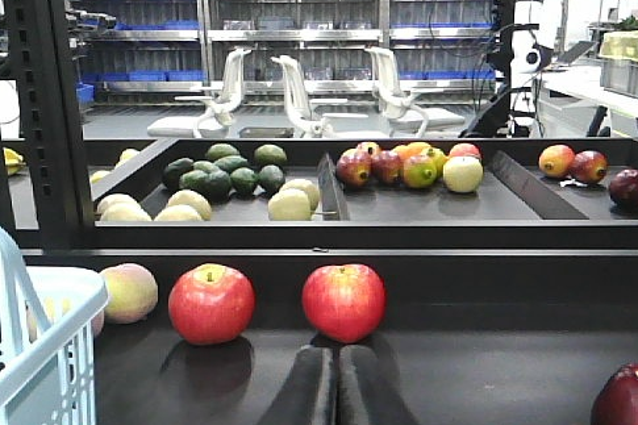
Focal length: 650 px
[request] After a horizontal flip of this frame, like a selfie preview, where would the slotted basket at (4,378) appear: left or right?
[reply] right
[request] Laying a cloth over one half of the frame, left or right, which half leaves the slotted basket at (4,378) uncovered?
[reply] right
